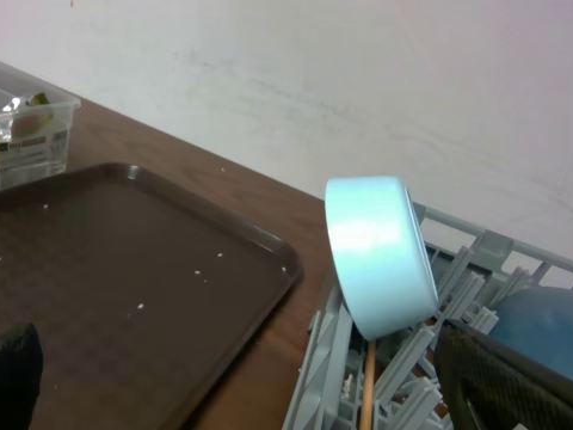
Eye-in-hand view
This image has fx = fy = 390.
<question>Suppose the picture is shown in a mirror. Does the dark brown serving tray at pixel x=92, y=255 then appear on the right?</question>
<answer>Yes.</answer>
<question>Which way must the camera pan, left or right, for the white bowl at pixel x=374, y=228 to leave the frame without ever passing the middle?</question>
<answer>Left.</answer>
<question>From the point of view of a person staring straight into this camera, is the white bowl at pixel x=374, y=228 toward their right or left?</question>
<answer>Left.</answer>
